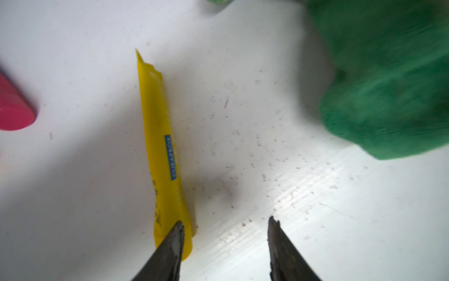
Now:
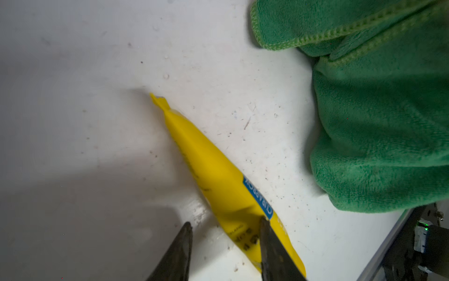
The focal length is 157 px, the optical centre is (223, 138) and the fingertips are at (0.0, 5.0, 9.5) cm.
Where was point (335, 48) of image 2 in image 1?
out of view
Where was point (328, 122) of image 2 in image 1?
[334, 51]
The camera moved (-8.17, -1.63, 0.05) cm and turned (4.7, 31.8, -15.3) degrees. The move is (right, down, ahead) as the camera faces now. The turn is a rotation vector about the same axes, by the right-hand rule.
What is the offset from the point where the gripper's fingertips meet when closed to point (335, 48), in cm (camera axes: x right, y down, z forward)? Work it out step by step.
Same point in image 1: out of view, so can't triangulate
Depth: about 12.5 cm
Right of the camera: about 8.9 cm
Down from the camera: about -6.7 cm
Offset = (right, down, depth) - fingertips = (8.9, -6.7, 12.5) - (0.0, 5.0, 9.5) = (8.9, -11.7, 3.0) cm
Would the fingertips close on that exact spot? no
